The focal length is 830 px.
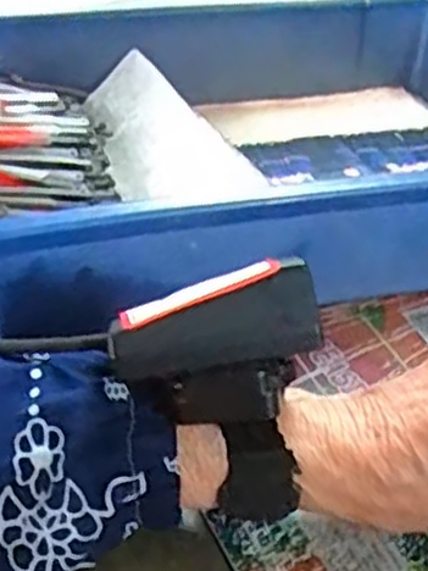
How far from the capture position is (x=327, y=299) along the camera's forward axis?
43.7cm

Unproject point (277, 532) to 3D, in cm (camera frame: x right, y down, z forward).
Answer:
(2.5, 9.7, 31.7)

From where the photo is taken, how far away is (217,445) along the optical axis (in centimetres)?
27.6

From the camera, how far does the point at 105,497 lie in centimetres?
26.2

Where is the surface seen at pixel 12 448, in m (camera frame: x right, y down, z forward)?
(-0.063, 0.051, 0.258)

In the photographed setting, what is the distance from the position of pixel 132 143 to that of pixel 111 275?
173 mm

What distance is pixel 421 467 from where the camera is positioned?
0.901 feet

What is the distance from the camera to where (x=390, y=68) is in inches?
25.99

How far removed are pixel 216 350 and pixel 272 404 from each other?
0.082 ft

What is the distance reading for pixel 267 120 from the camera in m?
0.637

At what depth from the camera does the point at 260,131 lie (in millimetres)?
637

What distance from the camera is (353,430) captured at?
28.4 centimetres

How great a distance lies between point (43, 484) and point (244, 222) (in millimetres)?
171

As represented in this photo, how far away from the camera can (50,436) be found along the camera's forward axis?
0.260 meters

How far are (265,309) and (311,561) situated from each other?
10.6 cm

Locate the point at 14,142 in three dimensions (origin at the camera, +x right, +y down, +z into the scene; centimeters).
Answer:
(-10.9, -7.7, 46.9)
